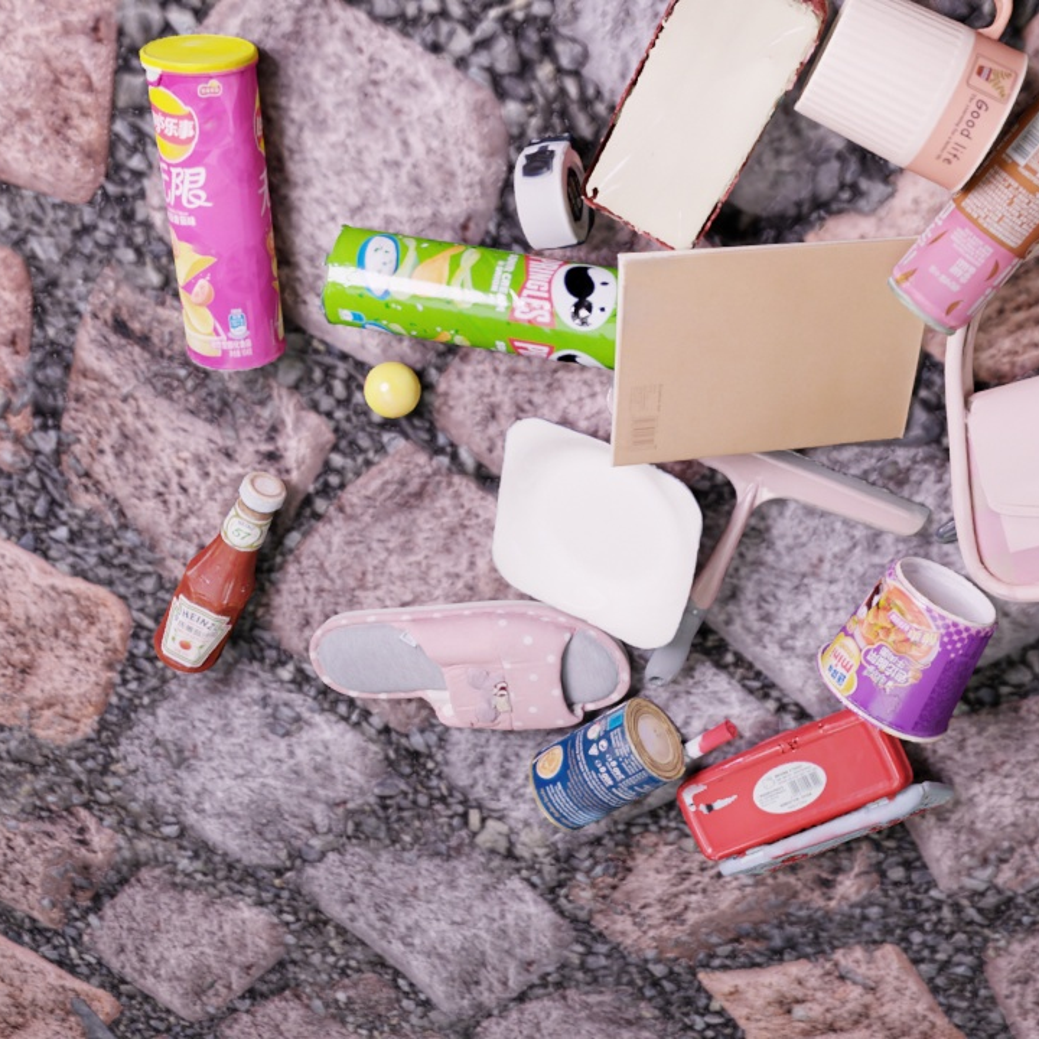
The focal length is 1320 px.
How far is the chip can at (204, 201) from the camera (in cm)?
88.7
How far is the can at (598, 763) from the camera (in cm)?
109.8
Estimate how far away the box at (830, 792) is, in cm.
110.1
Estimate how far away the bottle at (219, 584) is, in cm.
107.1
